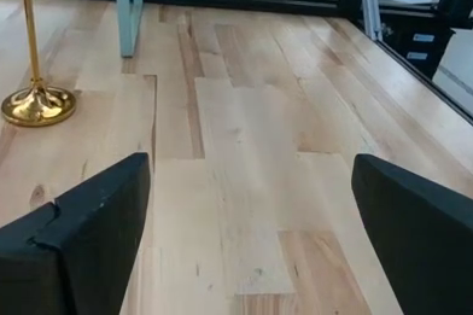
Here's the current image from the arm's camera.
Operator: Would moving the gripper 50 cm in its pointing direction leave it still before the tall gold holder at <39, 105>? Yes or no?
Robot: No
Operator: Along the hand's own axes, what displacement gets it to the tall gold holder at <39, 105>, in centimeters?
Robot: 16.6 cm to the left; 6.3 cm down; 21.8 cm forward
